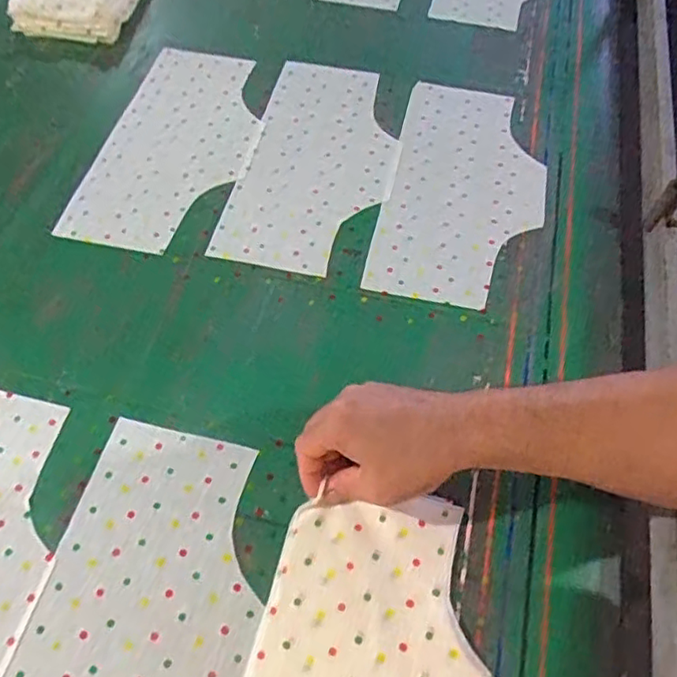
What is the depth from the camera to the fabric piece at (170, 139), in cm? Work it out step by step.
Opposite edges: (233, 57), (115, 247)
Actual span parallel to the image plane ~ 25.5 cm
Span in pixels = sqrt((233 - 115)**2 + (247 - 57)**2) = 224 px
Focal length ~ 630 px
Distance = focal length * actual span / span in pixels = 630 * 25.5 / 224 = 71.7 cm
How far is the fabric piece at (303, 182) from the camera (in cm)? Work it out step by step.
Opposite edges: (360, 71), (277, 270)
Actual span parallel to the image plane ~ 24.0 cm
Span in pixels = sqrt((360 - 277)**2 + (270 - 71)**2) = 216 px
Distance = focal length * actual span / span in pixels = 630 * 24.0 / 216 = 70.0 cm
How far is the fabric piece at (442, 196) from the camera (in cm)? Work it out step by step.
Opposite edges: (494, 93), (437, 303)
Actual span parallel to the image plane ~ 23.3 cm
Span in pixels = sqrt((494 - 437)**2 + (303 - 93)**2) = 218 px
Distance = focal length * actual span / span in pixels = 630 * 23.3 / 218 = 67.3 cm
